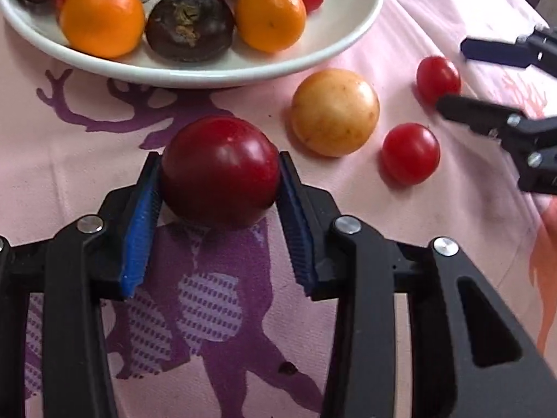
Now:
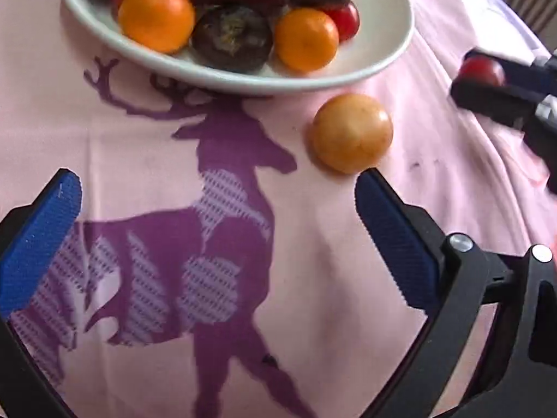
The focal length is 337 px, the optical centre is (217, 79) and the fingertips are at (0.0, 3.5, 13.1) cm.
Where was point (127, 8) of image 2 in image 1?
[70, 14]
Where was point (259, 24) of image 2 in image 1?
[217, 7]
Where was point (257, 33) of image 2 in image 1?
[216, 17]
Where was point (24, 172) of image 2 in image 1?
out of view
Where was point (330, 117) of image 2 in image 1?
[308, 99]
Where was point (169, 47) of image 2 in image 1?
[121, 49]
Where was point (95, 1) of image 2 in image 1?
[39, 10]
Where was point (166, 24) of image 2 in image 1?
[113, 24]
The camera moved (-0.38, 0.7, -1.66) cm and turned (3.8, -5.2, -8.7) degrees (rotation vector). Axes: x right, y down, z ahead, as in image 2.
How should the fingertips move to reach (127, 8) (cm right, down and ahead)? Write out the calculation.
Same point in image 1: (70, 14)
Lens distortion: too large to triangulate
Depth: about 15.8 cm
Right of the camera: about -4.4 cm
Down from the camera: about -3.5 cm
Offset = (right, down, depth) - fingertips = (-4.4, -3.5, 15.8) - (0.0, 3.5, 13.1) = (-4.4, -7.0, 2.7) cm
Is that point where the fingertips would close? no
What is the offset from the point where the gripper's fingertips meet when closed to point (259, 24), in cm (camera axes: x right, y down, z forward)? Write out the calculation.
Same point in image 1: (217, 7)
Lens distortion: small
Corrected for the turn = (217, 7) rotated by (-3.8, 5.2, 8.7) degrees = (257, 33)
Disparity in y = 33 - 24 = 9 px, too small to triangulate
Depth: about 18.1 cm
Right of the camera = (x - centre x) * depth / focal length = (259 - 217) * 18.1 / 337 = 2.3 cm
Down from the camera = (y - centre y) * depth / focal length = (24 - 79) * 18.1 / 337 = -3.0 cm
Offset = (right, down, depth) - fingertips = (2.3, -3.0, 18.1) - (0.0, 3.5, 13.1) = (2.3, -6.5, 5.0) cm
Is that point where the fingertips would close? no
